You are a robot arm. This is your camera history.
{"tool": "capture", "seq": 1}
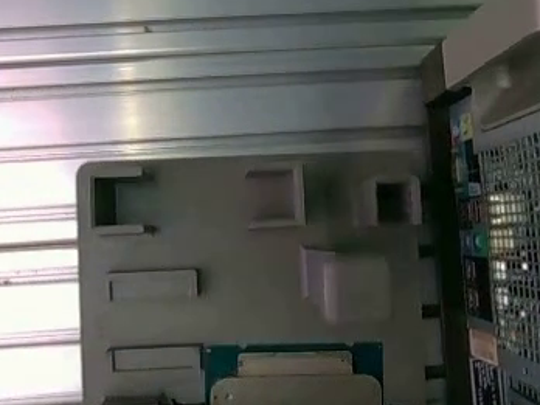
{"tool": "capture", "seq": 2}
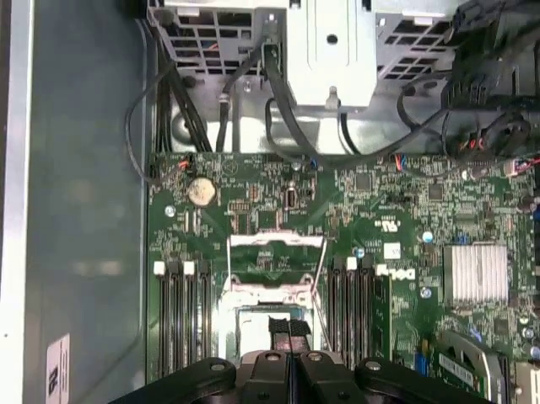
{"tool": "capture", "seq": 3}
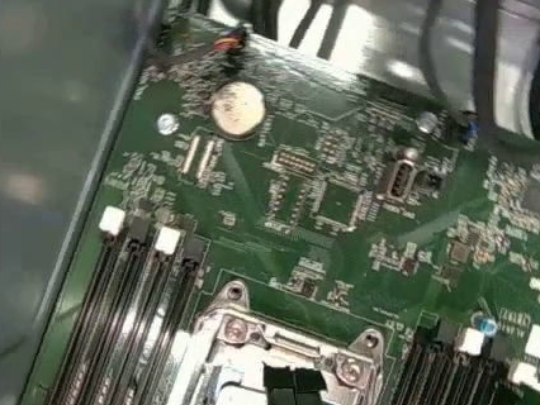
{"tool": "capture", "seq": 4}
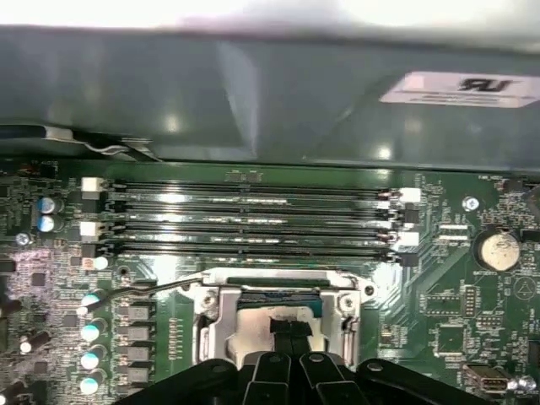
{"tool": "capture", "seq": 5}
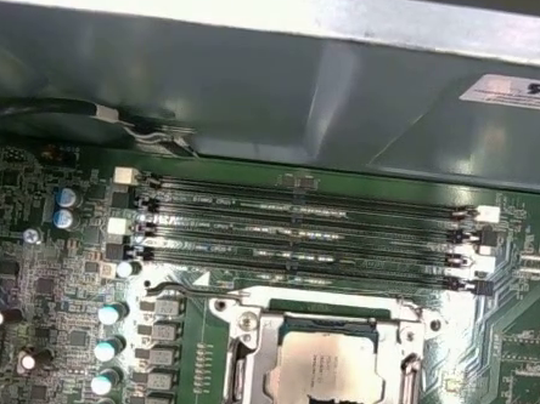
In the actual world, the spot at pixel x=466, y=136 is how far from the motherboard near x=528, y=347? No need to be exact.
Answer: ~120mm.
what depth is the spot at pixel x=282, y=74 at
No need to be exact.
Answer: ~118mm.
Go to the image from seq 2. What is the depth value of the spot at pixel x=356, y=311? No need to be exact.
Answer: ~251mm.
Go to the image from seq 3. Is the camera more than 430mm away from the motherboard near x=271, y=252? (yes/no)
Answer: No.
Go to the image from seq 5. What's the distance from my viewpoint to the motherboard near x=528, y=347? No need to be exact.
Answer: ~204mm.
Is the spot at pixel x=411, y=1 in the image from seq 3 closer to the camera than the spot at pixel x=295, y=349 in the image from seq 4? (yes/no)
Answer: No.
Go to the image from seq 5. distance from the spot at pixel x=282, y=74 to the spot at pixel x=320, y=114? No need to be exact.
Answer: ~28mm.
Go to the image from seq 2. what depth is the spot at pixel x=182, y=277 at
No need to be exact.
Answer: ~245mm.
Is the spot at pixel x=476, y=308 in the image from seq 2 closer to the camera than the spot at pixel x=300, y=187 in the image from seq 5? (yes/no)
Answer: No.
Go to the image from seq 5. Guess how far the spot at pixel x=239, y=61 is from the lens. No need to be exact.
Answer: ~114mm.
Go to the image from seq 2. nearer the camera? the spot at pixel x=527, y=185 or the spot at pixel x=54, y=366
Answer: The spot at pixel x=54, y=366.
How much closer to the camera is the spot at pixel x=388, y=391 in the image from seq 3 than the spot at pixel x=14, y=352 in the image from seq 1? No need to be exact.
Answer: 192mm.
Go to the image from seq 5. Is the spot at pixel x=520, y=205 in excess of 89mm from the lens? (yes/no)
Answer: Yes.
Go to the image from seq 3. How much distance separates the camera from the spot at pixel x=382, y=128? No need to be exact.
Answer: ~197mm.
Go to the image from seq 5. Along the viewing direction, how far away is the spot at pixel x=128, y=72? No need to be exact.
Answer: ~134mm.
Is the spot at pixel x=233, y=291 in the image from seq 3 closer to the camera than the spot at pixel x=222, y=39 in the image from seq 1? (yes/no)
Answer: Yes.
